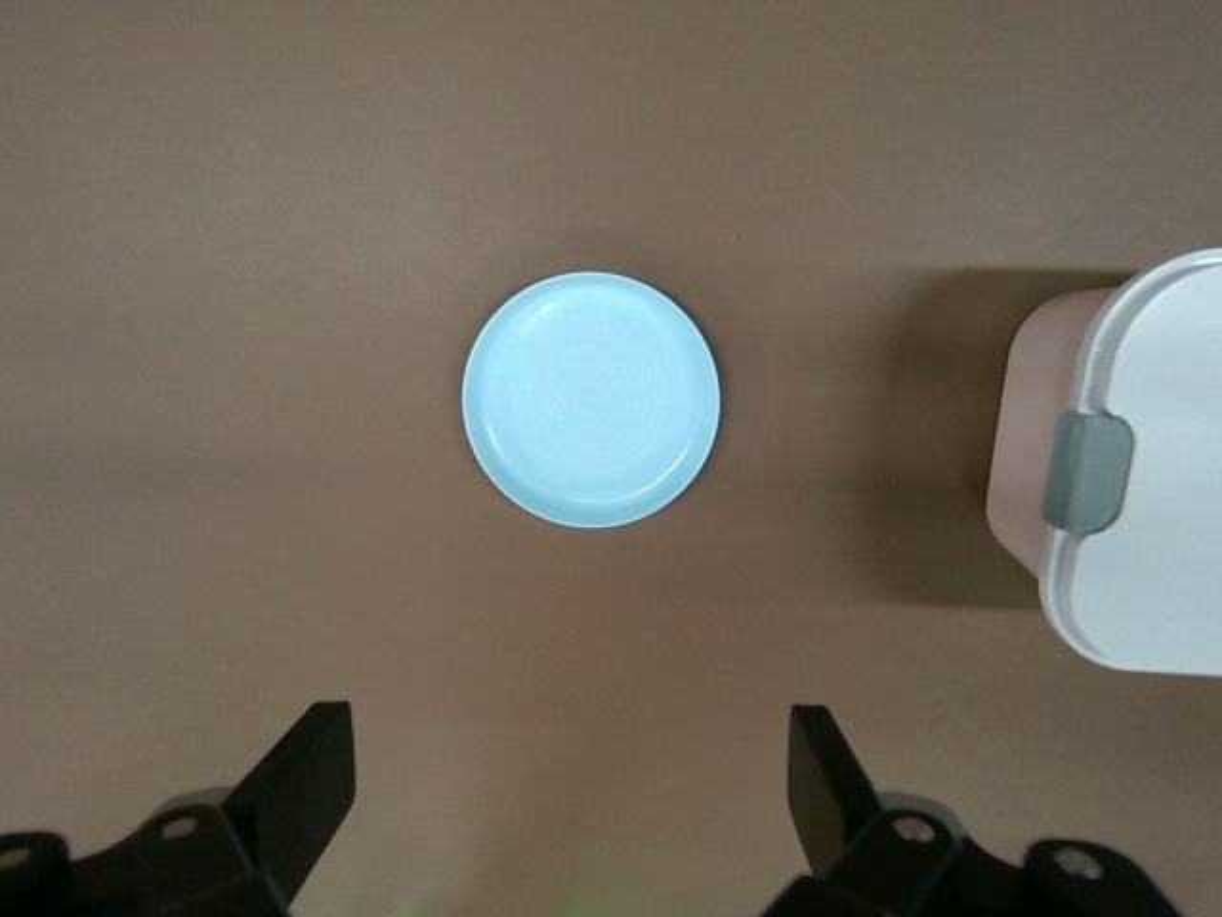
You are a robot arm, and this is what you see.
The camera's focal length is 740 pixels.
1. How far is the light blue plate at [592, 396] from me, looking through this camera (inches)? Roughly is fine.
21
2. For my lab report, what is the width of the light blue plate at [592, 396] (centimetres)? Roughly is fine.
19
